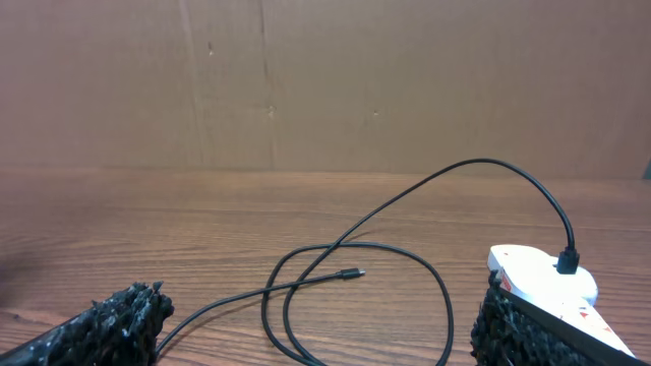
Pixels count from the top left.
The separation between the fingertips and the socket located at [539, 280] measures 0.270m.
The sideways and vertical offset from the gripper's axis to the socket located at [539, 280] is 0.186m to the right and 0.123m down.
